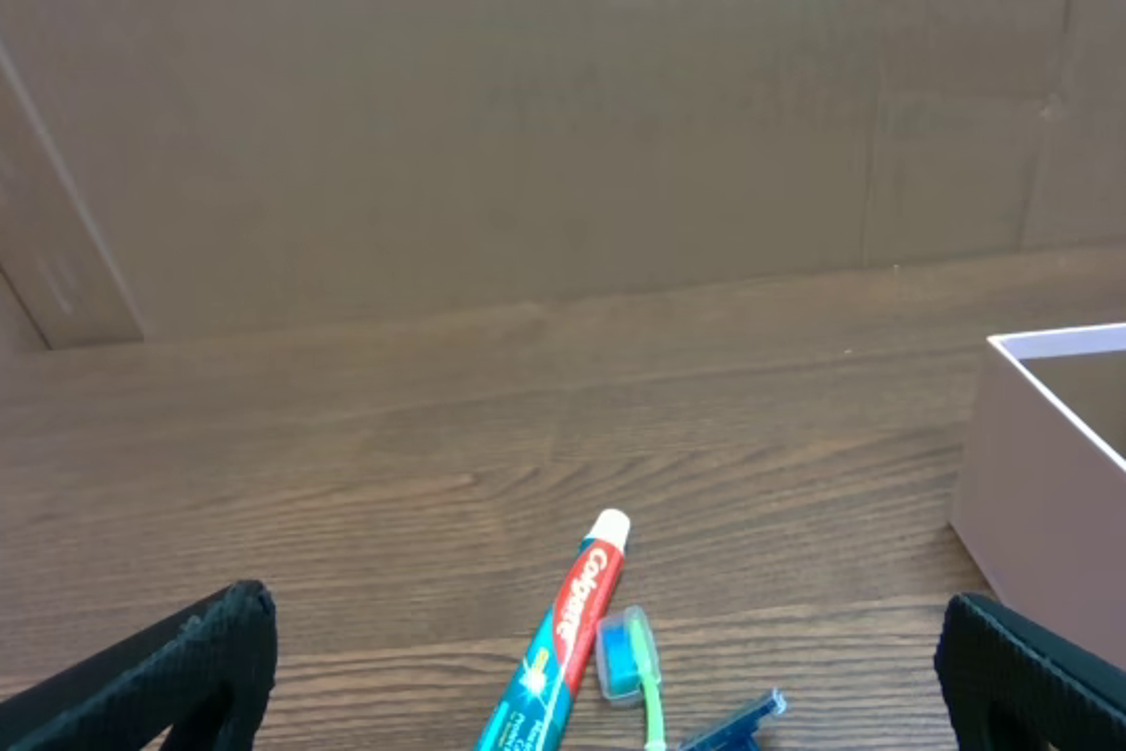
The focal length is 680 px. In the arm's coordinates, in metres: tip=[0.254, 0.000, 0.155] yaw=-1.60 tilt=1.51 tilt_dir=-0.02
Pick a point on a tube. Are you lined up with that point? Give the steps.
Tube: pixel (566, 639)
Where the gripper would land if it went straight down: below the picture
Offset right in the picture ≈ -0.032 m
Offset up in the picture ≈ 0.119 m
Picture right, in the arm's axes = (cos(yaw), sin(yaw)) = (cos(-1.60), sin(-1.60)) = (-0.029, -1.000)
Picture up, in the arm's axes = (-sin(yaw), cos(yaw)) = (1.000, -0.029)
Move = offset right × picture right + offset up × picture up = -0.032 × (-0.029, -1.000) + 0.119 × (1.000, -0.029) = (0.120, 0.029) m
New position = tip + move = (0.254, 0.000) + (0.120, 0.029) = (0.374, 0.029) m
Distance to move = √(0.120² + 0.029²) = 0.123 m
Lined up (within 0.02 m)? 0.123 ≥ 0.02, so no
